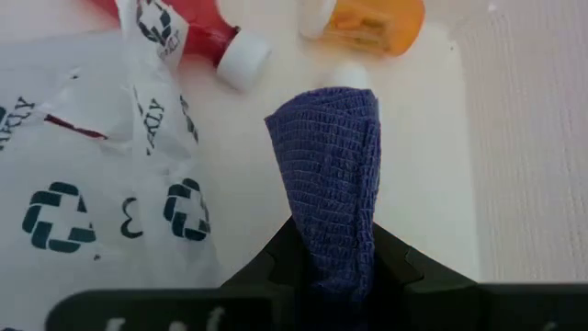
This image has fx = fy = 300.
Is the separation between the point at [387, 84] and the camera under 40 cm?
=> Yep
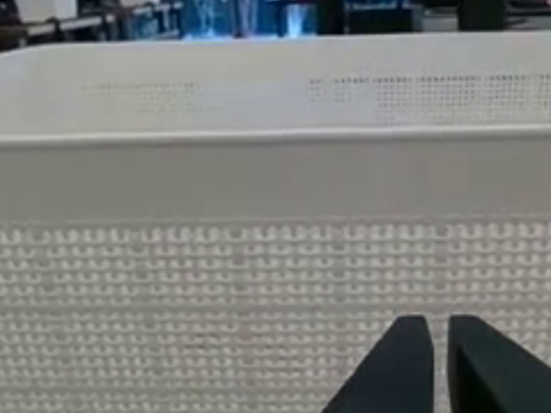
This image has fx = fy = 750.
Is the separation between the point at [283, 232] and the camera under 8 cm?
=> Nope
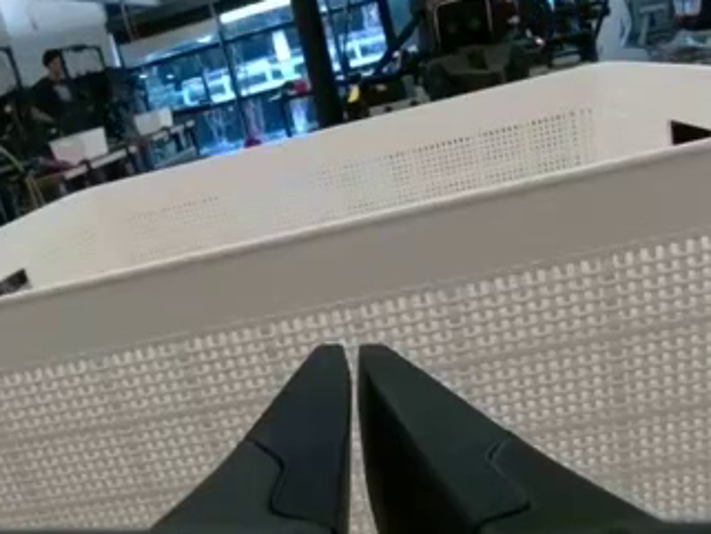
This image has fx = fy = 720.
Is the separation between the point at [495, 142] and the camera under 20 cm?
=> Nope
